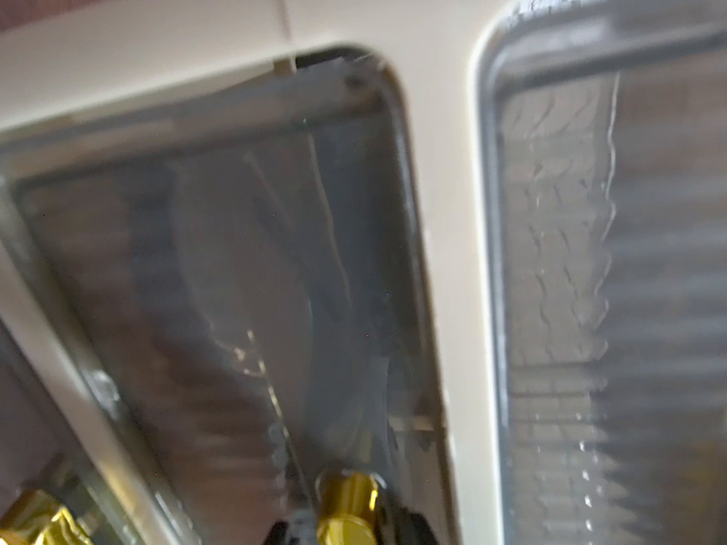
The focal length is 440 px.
What's farther from the viewpoint: the spot at pixel <236, 10> or the spot at pixel <50, 517>? the spot at pixel <50, 517>
What depth does the camera see the spot at pixel <505, 168> at? 60 millimeters
Where along the depth axis is the spot at pixel <450, 306>, counting from the camera? 67 millimeters
Can you estimate how far the spot at pixel <65, 259> is from the spot at pixel <35, 327>? 16 millimeters
Say the depth of the spot at pixel <65, 259>. 73 millimeters
